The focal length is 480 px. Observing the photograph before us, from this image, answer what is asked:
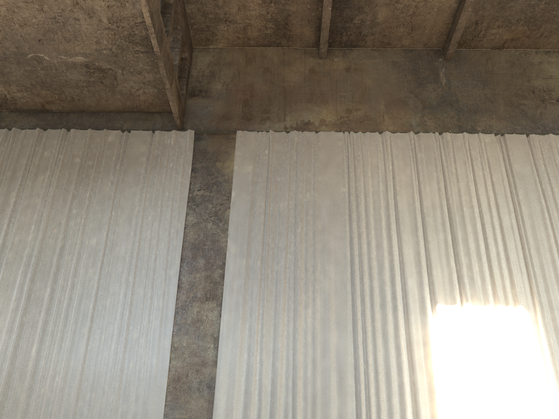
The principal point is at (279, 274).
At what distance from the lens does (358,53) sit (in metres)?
12.3

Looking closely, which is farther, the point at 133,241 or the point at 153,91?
the point at 153,91

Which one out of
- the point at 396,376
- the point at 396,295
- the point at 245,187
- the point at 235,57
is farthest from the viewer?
the point at 235,57

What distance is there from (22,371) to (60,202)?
12.0 feet

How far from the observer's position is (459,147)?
35.7 ft

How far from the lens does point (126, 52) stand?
394 inches

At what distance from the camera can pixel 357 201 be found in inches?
406

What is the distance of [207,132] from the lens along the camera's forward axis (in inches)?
446

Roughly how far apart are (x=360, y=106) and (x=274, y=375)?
6881 millimetres

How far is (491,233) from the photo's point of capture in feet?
32.8

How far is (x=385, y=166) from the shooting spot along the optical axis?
1067 cm

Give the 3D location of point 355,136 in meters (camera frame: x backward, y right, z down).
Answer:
(-11.05, 1.75, -3.17)

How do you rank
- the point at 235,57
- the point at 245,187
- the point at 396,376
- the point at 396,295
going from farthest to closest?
the point at 235,57 > the point at 245,187 > the point at 396,295 > the point at 396,376

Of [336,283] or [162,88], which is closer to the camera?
[336,283]

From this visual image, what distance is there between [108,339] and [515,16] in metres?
11.8

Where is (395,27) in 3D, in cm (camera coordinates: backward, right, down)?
(-1182, 286, -610)

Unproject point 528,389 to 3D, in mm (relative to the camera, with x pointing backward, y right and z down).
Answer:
(-8668, 4493, 2088)

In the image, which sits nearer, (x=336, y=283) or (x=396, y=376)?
(x=396, y=376)

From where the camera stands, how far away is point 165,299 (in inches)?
372

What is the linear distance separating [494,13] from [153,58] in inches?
318

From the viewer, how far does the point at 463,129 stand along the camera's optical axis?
37.1ft

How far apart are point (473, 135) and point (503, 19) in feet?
10.4

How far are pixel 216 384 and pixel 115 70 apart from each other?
23.3ft
